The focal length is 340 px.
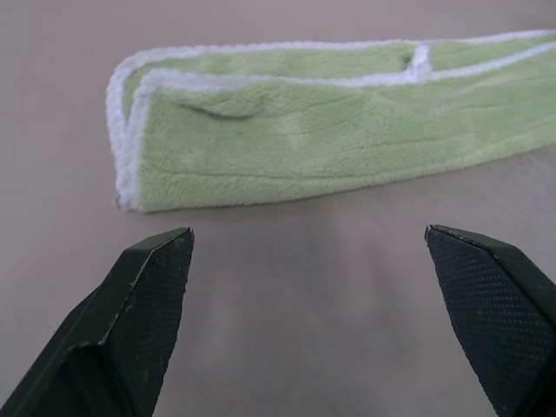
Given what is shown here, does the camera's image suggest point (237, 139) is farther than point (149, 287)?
Yes

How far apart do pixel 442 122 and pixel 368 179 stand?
3.21 inches

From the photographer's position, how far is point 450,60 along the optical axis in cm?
25.8

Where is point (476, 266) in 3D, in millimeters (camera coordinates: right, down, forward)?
(46, 13, 78)

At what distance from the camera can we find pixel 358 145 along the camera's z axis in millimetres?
195

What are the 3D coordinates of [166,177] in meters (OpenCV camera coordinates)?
(-0.051, -0.015, 0.156)

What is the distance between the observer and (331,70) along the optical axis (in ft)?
0.766

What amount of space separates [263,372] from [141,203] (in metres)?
0.087

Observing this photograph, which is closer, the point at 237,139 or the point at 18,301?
the point at 18,301

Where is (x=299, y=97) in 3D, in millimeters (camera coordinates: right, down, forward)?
(12, -61, 187)

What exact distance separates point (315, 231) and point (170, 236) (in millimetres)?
89

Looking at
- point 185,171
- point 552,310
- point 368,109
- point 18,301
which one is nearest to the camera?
point 552,310

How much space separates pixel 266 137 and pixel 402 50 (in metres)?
0.158

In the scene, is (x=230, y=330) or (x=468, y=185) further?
(x=468, y=185)

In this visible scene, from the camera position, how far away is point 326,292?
0.151 m

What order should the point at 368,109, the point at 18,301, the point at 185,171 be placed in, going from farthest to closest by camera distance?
the point at 368,109 → the point at 185,171 → the point at 18,301

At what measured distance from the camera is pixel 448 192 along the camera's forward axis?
19.7 cm

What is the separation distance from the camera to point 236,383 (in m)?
0.120

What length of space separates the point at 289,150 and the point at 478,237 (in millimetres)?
113

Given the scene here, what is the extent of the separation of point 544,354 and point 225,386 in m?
0.095

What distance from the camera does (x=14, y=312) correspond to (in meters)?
0.125

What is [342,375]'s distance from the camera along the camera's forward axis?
13.0 cm

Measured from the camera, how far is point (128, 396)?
62mm
